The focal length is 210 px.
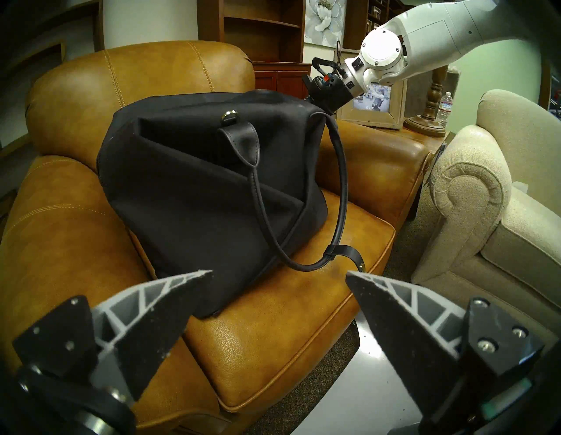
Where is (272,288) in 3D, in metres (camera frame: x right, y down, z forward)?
(-0.011, 0.128, 0.371)

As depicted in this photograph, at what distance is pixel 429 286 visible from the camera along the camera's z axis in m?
0.818

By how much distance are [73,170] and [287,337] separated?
59.0cm

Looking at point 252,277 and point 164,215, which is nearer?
point 164,215

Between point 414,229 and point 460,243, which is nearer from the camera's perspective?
point 460,243

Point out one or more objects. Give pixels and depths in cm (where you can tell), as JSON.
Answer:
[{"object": "bag", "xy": [196, 181]}, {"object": "beige armchair", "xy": [486, 212], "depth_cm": 56.4}]

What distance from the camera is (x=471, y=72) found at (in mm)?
1962

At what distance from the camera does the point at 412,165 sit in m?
0.516

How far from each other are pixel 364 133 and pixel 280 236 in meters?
0.471

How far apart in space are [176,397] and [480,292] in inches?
39.24

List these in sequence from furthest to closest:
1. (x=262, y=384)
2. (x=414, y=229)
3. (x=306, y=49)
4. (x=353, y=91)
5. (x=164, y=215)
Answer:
(x=306, y=49), (x=414, y=229), (x=353, y=91), (x=262, y=384), (x=164, y=215)

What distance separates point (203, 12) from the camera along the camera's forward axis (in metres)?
1.255

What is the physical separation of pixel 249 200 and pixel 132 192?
135mm

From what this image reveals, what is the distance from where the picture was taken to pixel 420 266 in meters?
0.830

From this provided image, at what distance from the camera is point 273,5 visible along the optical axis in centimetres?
165.7

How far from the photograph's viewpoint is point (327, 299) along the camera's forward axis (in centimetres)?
37.9

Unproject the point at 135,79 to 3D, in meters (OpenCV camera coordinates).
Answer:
(-0.408, -0.387, 0.519)

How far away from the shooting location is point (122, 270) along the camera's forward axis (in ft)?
0.820
